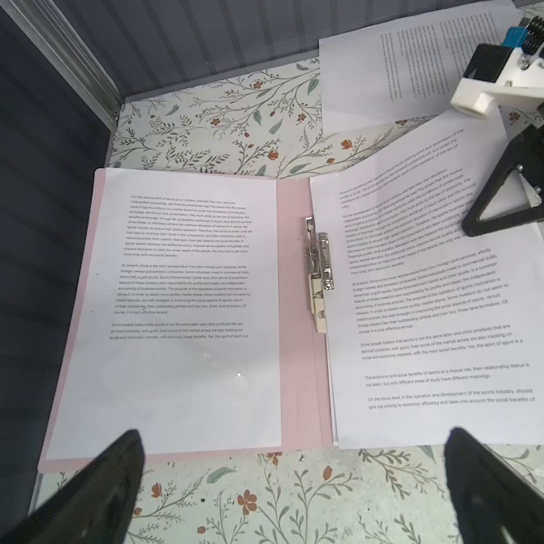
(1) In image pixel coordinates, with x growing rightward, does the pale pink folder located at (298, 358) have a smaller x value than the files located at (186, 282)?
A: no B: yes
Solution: A: no
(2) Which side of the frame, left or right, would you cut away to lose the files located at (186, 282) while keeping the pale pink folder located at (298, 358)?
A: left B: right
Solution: A: left
